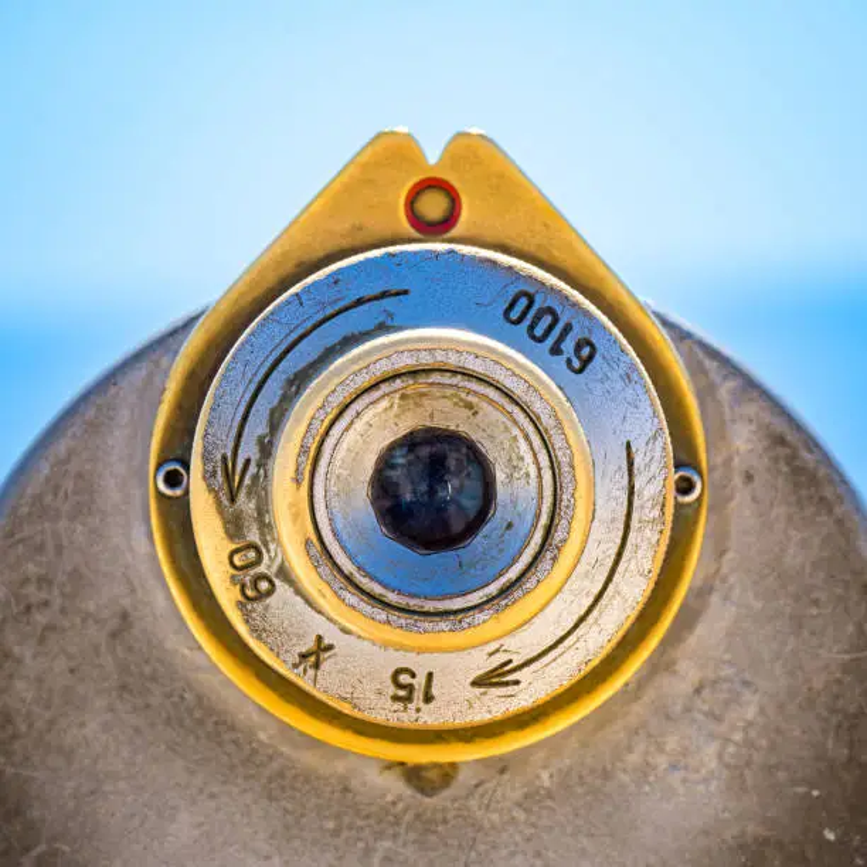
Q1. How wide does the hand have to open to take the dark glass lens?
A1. Approximately 0.015 metres.

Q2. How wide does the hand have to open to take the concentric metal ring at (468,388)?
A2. Approximately 0.039 metres.

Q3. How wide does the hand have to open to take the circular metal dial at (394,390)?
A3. Approximately 0.059 metres.

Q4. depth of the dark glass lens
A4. Approximately 0.249 metres.

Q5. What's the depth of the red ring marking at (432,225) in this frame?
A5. Approximately 0.255 metres.

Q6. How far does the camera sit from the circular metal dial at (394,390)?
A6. Approximately 0.244 metres.

